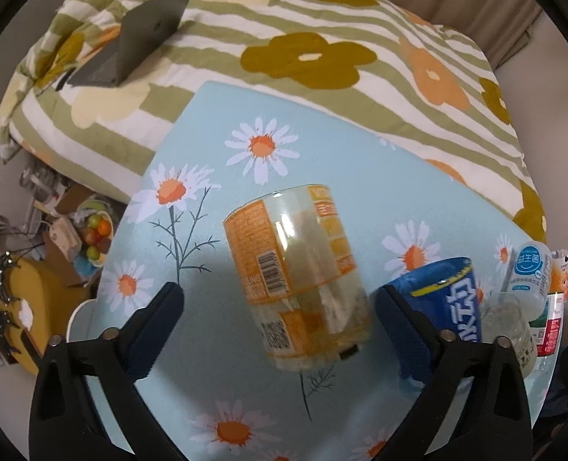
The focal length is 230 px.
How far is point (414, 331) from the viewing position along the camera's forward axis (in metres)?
0.075

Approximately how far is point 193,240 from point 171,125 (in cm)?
34.4

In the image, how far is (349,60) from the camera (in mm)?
408

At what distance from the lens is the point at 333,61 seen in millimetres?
409

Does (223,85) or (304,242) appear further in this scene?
(223,85)

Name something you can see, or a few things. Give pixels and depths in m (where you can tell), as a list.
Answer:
- daisy-print table (214, 147): 0.158 m
- fruit bowl (93, 234): 0.617 m
- orange-labelled clear cup (299, 274)
- blue-labelled cup (448, 301): 0.095 m

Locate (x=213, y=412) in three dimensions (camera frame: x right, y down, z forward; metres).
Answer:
(-0.050, 0.131, 0.122)

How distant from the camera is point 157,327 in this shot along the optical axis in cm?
8.2

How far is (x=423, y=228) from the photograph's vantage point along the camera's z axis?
168 mm

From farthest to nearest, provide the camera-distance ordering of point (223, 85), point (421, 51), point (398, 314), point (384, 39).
point (421, 51)
point (384, 39)
point (223, 85)
point (398, 314)

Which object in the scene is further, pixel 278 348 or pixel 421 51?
pixel 421 51

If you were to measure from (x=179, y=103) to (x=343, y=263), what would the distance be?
0.441 m

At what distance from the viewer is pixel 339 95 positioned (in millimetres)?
380

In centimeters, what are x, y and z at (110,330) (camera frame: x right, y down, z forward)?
(-6.6, 3.9, 6.5)

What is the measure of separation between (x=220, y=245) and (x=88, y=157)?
1.732ft

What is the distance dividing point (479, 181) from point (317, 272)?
0.448 meters

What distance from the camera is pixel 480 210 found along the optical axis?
18.4cm

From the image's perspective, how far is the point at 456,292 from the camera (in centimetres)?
9.5
